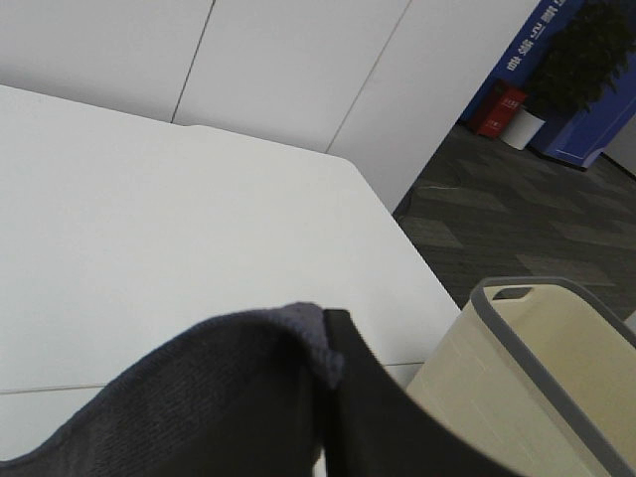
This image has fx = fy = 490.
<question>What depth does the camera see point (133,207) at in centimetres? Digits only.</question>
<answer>71.8</answer>
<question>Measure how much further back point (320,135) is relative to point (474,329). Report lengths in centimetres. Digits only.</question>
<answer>70.0</answer>
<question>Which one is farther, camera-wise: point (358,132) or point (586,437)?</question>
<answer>point (358,132)</answer>
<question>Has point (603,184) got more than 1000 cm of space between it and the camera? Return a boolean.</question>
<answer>false</answer>
